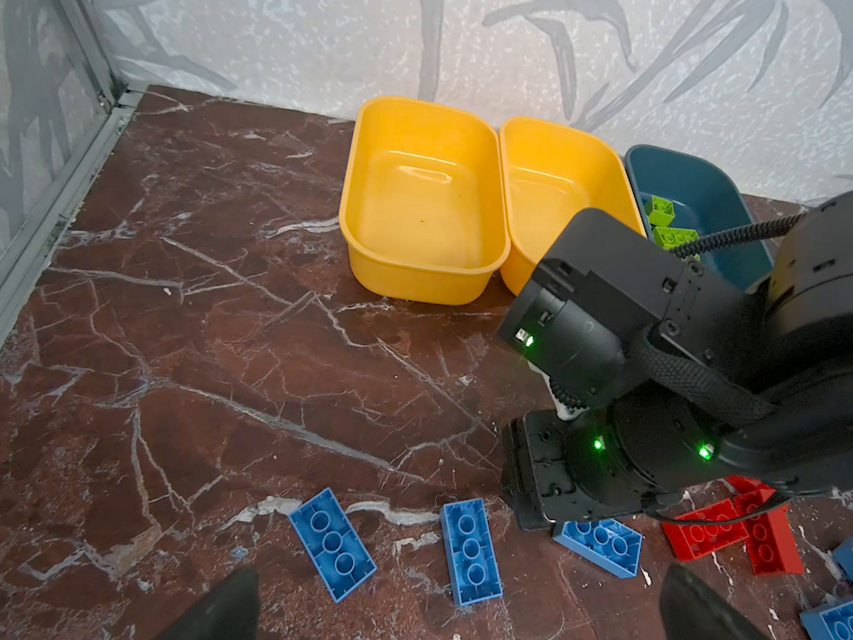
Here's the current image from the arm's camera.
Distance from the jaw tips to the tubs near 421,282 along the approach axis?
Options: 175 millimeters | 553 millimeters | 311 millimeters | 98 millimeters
311 millimeters
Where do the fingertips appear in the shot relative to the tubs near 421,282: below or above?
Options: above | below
below
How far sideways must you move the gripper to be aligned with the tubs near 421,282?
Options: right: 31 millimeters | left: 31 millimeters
left: 31 millimeters
